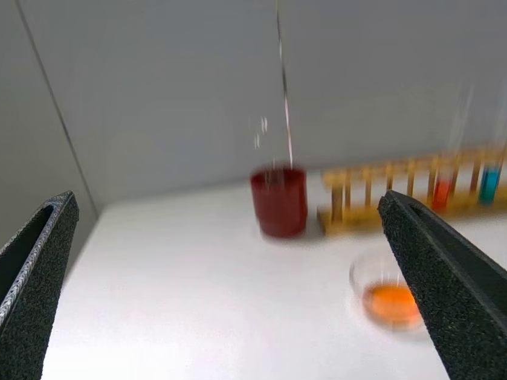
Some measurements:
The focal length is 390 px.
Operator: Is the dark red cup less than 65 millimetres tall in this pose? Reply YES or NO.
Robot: NO
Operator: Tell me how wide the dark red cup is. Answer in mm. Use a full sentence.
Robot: The breadth of the dark red cup is about 72 millimetres.
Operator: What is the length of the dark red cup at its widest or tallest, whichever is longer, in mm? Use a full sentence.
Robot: In the real world, the longest dimension of the dark red cup is about 105 millimetres.
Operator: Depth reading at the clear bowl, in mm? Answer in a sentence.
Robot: The distance between the camera and the clear bowl comes out to 447 millimetres.
